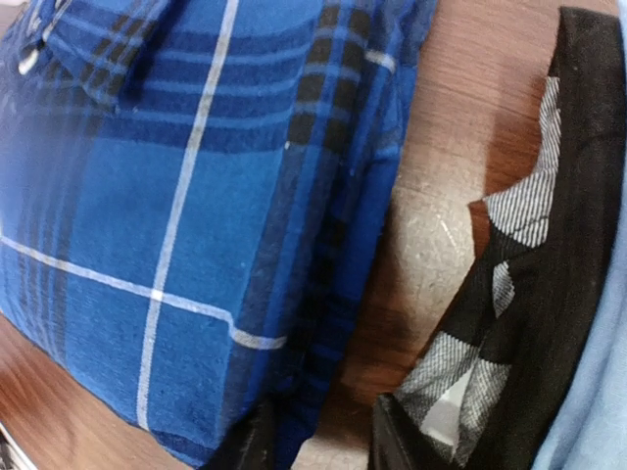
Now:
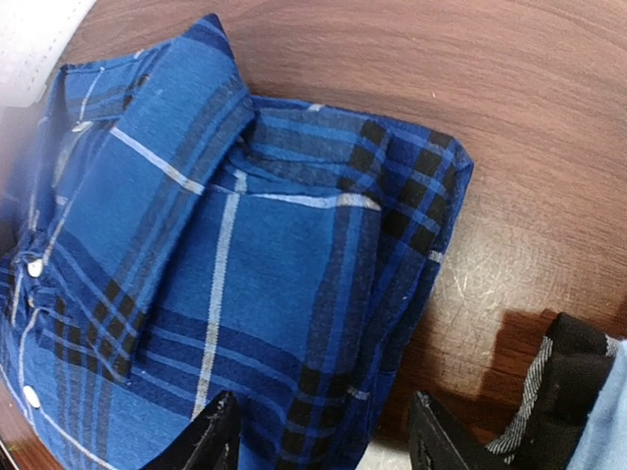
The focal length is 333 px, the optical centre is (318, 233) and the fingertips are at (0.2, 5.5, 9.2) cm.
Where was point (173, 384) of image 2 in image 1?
[170, 112]
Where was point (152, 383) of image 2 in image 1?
[143, 120]
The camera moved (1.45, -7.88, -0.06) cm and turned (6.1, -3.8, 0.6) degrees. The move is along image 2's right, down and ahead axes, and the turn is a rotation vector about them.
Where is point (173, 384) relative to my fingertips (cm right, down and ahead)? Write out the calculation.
Same point in image 1: (170, 112)
Lens distortion: too large to triangulate
Estimated depth ~ 9.3 cm
Right of the camera ~ -4.7 cm
Down from the camera ~ 4.9 cm
From the fingertips = (right, down, depth) - fingertips = (-4.7, 4.9, 9.3) - (0.2, 5.5, 9.2) = (-4.9, -0.6, 0.1) cm
Between the fingers? maybe
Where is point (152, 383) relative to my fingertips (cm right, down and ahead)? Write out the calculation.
Same point in image 1: (143, 120)
Lens distortion: too large to triangulate
Estimated depth ~ 9.4 cm
Right of the camera ~ -5.6 cm
Down from the camera ~ 5.0 cm
From the fingertips = (right, down, depth) - fingertips = (-5.6, 5.0, 9.4) - (0.2, 5.5, 9.2) = (-5.8, -0.5, 0.2) cm
Between the fingers? no
